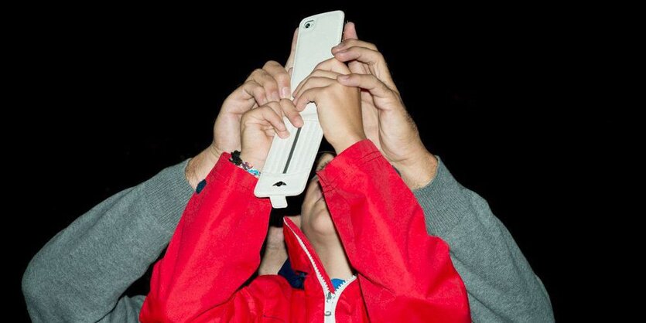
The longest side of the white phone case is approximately 25.5 cm.
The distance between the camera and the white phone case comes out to 87.7 cm.
